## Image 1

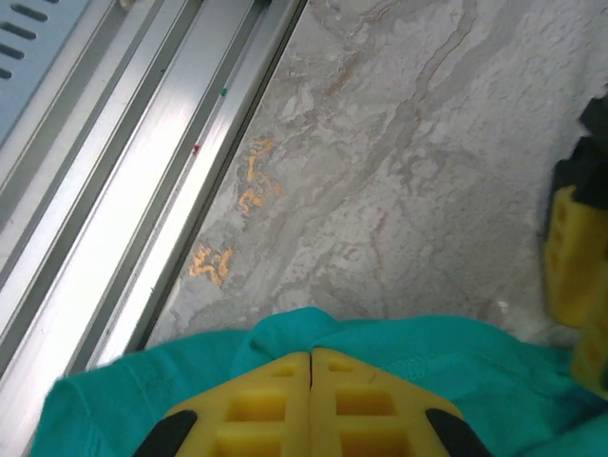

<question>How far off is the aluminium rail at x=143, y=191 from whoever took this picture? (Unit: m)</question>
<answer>0.164 metres.</answer>
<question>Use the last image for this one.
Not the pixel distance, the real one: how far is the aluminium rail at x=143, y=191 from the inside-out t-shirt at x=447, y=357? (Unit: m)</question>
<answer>0.145 metres.</answer>
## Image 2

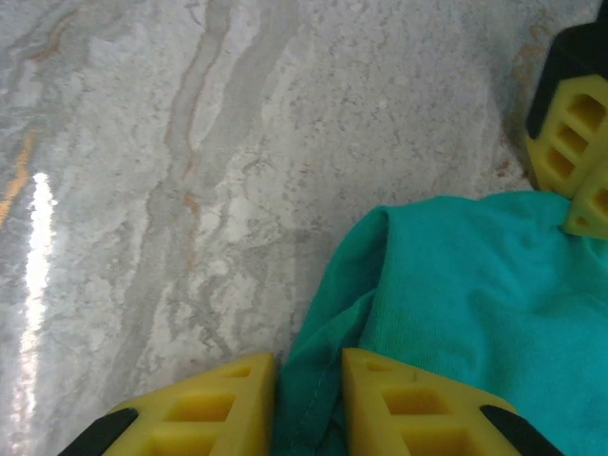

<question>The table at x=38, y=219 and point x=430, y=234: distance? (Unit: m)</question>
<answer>0.103 metres.</answer>
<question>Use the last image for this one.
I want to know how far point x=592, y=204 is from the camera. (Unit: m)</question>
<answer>0.111 metres.</answer>
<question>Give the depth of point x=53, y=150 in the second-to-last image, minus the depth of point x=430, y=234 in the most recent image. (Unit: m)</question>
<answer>0.057 metres.</answer>
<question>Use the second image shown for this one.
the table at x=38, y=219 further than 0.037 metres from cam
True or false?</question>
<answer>True.</answer>
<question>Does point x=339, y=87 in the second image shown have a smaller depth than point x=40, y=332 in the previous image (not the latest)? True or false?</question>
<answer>True.</answer>
